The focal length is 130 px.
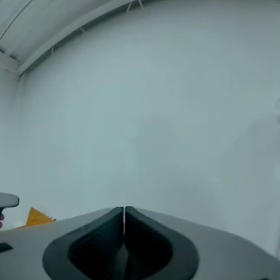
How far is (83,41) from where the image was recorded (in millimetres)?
1214

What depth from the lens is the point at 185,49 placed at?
826 millimetres

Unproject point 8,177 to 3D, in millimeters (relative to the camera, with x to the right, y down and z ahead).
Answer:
(-1724, 483, 1141)

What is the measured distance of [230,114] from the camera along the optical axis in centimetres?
67.0

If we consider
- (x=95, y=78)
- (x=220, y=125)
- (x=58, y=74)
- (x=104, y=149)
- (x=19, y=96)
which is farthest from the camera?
(x=19, y=96)

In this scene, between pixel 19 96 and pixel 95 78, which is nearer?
pixel 95 78

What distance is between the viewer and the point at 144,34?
0.960 metres

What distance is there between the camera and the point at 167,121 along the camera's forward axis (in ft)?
2.548

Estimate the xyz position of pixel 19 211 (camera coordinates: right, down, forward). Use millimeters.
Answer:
(-1520, 900, 1059)

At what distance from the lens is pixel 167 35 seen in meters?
0.895

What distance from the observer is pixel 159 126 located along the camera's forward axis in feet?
2.568

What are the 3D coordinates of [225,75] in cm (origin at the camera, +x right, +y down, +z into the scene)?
(55.5, -41.2, 71.1)

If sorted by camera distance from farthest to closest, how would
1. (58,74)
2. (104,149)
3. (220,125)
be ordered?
(58,74) > (104,149) > (220,125)

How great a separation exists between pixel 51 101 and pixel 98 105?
0.676m

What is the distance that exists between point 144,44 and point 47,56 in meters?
1.560

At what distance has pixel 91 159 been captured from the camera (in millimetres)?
880

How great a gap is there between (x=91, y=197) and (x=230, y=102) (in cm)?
110.9

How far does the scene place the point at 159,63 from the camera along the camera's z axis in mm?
865

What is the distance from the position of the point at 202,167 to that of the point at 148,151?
1.059 feet

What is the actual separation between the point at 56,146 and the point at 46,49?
1.439 meters

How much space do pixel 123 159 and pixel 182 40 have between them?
1001 millimetres

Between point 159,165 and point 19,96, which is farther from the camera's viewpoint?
point 19,96

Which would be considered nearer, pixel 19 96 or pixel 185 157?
pixel 185 157
